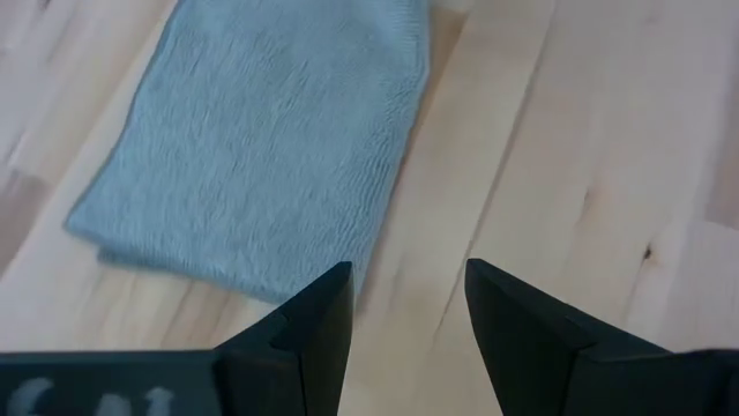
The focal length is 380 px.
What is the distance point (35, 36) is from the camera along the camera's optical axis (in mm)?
232

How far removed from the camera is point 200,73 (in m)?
0.215

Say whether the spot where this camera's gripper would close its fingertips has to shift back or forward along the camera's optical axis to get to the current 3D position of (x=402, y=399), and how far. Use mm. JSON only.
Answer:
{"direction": "forward", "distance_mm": 56}

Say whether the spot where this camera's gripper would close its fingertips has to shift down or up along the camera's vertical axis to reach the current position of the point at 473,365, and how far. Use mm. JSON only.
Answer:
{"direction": "down", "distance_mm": 49}

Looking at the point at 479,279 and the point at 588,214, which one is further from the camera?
the point at 588,214

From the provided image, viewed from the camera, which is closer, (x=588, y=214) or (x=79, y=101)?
(x=588, y=214)

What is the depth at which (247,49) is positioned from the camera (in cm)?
21.6

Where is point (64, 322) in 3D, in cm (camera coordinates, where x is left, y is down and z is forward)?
(15.7, 5.6, 18.8)

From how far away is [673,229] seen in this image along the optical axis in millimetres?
172

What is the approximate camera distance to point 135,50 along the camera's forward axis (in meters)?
0.223

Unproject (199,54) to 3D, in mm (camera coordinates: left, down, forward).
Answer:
(102, -92, 218)

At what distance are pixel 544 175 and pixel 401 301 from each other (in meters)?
0.093

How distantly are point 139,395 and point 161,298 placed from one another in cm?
17.3

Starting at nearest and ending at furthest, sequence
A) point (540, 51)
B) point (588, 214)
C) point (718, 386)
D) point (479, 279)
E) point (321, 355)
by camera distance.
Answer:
1. point (718, 386)
2. point (321, 355)
3. point (479, 279)
4. point (588, 214)
5. point (540, 51)

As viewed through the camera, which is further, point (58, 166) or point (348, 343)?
point (58, 166)

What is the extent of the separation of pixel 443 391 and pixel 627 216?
11.8cm

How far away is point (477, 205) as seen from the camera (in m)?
0.183

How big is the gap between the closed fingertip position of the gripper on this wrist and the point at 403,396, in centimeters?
8.5

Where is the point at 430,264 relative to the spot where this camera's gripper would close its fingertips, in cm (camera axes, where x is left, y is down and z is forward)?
(-1.7, 0.6, 6.9)

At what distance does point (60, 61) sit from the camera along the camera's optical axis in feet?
0.742

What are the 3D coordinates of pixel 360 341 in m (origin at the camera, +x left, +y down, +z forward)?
(0.006, 0.060, 0.173)

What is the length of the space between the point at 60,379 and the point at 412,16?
0.223m

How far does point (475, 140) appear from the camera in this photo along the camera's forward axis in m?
0.191

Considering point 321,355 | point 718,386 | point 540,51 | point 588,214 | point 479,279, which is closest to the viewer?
point 718,386

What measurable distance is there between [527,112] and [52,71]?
0.278 meters

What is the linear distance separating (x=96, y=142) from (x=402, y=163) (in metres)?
0.174

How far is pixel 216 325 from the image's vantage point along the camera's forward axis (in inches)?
7.11
